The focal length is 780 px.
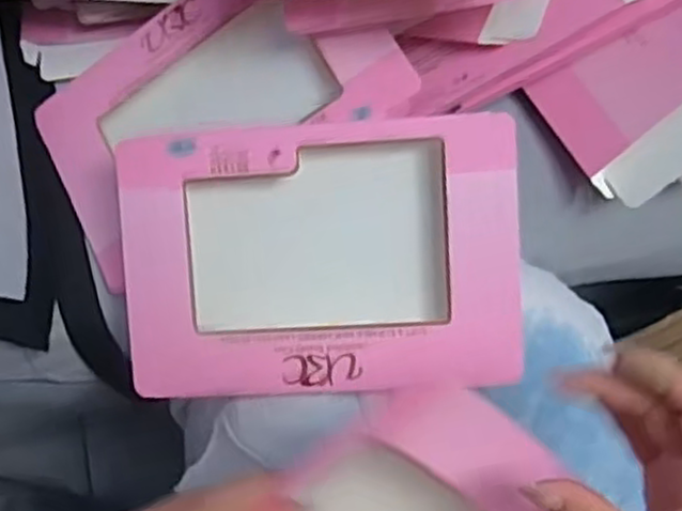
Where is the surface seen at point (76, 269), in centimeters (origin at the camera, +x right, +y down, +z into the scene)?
(-17.4, 1.0, 51.2)

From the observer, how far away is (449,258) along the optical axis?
45.8cm

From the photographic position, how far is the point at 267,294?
0.472 meters

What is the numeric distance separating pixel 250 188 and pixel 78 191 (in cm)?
14.0

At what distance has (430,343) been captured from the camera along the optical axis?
46.0 cm

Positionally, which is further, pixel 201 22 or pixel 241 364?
pixel 201 22

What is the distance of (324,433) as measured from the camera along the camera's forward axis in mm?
472

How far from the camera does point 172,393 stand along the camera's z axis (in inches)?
18.90

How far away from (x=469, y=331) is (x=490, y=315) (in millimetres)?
15

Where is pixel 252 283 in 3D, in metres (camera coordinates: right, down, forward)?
(-0.054, 0.018, 0.471)

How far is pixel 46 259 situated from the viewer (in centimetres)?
50.0

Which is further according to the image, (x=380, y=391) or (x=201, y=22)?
(x=201, y=22)

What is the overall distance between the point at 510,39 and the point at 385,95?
8.7cm

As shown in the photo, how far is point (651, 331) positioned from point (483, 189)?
0.962ft

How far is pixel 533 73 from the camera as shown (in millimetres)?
487

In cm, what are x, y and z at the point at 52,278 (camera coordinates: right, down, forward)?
(-18.5, 1.5, 50.1)

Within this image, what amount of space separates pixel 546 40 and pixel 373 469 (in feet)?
0.905

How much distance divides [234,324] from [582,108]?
0.275m

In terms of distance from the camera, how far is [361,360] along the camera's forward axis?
464mm

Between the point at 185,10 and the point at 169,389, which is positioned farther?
the point at 185,10

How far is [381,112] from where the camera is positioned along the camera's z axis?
18.58 inches
